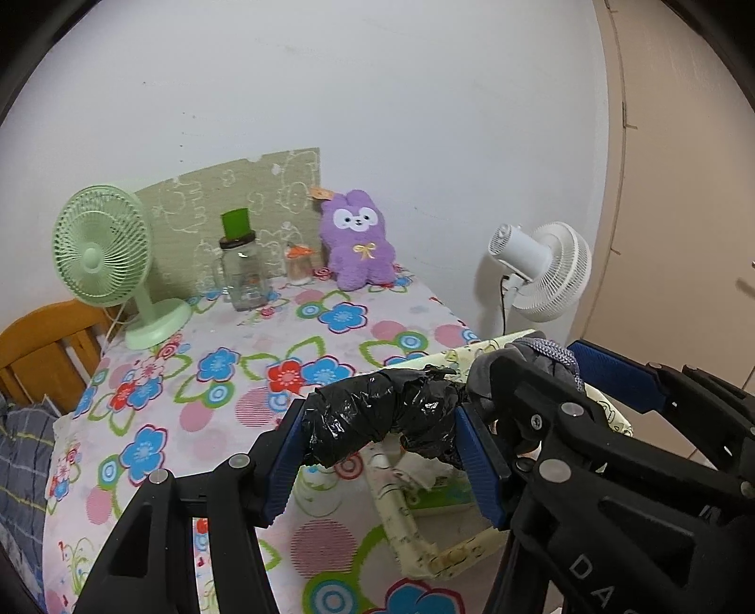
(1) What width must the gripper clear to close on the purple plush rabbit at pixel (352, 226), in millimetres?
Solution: 116 millimetres
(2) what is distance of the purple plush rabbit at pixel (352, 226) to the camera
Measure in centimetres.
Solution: 54.2 centimetres
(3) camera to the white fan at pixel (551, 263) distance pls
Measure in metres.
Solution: 0.635 metres
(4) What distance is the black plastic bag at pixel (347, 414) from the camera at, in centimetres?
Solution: 10.3 centimetres
